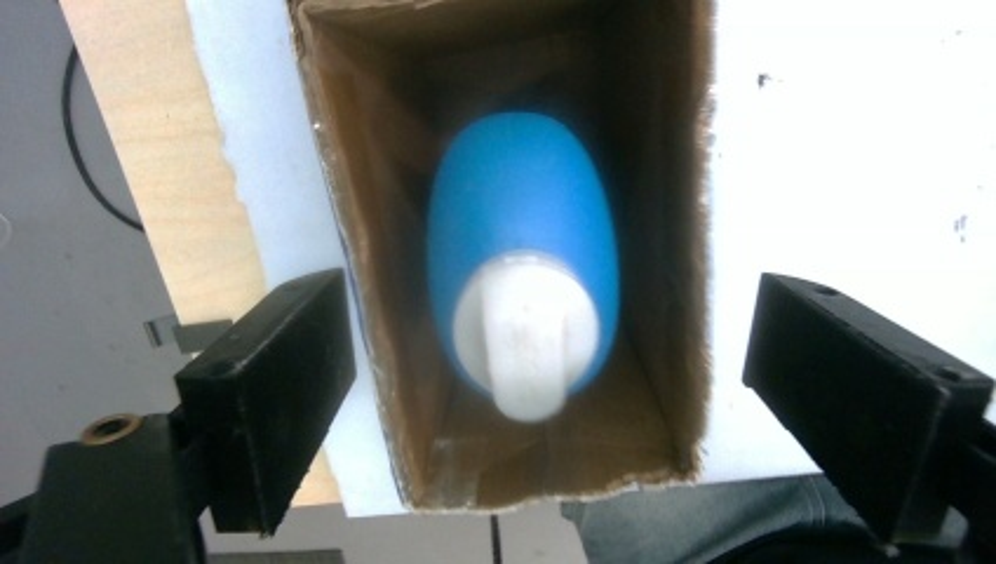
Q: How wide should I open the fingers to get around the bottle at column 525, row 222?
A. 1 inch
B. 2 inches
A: B.
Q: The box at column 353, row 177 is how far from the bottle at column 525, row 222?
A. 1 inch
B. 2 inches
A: B.
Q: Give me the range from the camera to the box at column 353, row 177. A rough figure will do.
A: 5 inches
